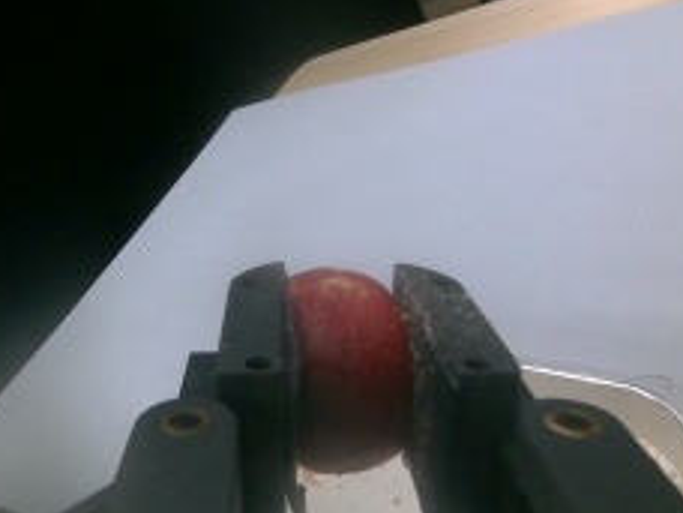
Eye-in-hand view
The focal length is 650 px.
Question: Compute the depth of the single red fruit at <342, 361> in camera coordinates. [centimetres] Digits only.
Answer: 9.1

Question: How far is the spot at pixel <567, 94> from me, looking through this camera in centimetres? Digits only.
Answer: 33.8

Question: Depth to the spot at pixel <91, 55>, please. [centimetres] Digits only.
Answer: 108.7

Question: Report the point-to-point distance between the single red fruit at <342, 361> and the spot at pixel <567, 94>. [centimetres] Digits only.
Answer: 28.7

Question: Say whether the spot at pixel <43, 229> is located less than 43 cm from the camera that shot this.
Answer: no

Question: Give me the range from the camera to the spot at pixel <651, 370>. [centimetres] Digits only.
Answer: 21.1

